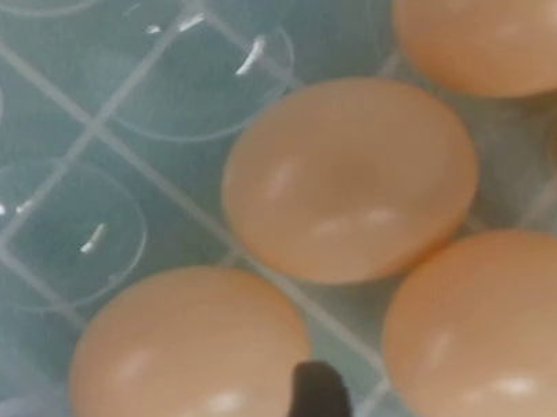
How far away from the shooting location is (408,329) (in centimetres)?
16.9

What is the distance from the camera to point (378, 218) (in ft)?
0.563

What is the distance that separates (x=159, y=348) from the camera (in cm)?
16.5

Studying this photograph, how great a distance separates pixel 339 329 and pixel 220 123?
2.34 inches

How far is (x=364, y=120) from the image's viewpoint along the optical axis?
0.175m

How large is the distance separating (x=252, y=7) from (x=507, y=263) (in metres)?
0.093

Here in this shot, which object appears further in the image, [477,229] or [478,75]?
[477,229]

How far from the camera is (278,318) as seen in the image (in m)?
0.171

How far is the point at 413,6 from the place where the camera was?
182mm

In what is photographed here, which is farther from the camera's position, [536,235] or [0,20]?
[0,20]

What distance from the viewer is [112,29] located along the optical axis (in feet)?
0.708

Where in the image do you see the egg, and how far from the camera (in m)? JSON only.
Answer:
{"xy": [507, 338], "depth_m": 0.161}

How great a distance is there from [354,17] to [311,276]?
0.071 meters

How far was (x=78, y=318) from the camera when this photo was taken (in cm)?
20.6

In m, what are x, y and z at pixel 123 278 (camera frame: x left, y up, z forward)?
(0.039, -0.018, 0.207)

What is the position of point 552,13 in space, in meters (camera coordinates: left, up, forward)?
(-0.052, 0.037, 0.169)

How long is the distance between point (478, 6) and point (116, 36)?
91 mm
